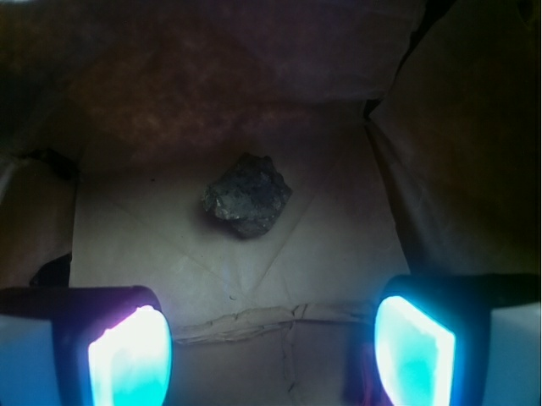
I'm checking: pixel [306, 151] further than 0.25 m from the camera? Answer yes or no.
No
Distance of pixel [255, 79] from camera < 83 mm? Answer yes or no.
No
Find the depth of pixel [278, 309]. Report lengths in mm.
132 mm
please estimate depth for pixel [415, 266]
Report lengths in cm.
13.5 cm
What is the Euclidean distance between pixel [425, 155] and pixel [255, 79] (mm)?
81 mm
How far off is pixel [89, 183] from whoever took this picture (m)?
0.139 m
